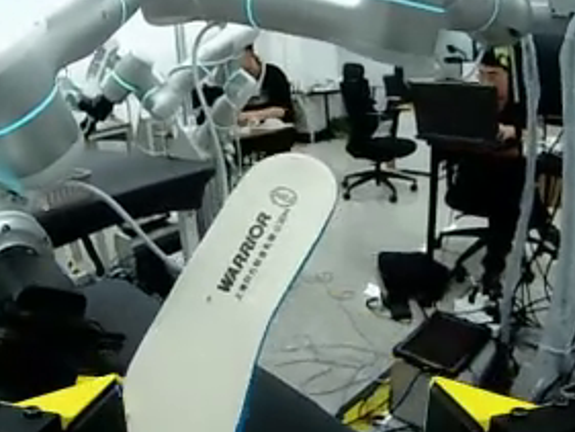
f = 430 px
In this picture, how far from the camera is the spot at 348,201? approx. 3567 millimeters
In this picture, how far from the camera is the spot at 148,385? approx. 232 millimeters
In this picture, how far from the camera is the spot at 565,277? approx. 824 millimeters
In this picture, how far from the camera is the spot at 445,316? approx. 1215 millimeters
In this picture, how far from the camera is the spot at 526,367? approx. 1005 millimeters
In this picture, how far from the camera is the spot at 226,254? approx. 262 millimeters
